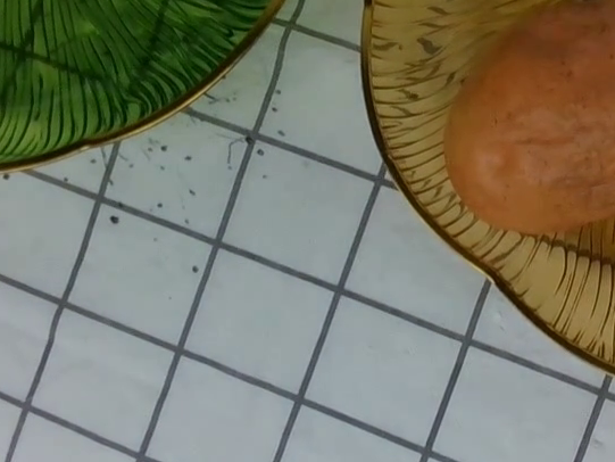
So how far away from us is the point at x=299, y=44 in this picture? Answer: 0.371 metres
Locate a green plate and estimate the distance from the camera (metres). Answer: x=0, y=60, 0.410 metres
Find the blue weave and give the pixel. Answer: not in this picture
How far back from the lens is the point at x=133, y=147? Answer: 0.390 metres
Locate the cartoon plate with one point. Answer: not in frame
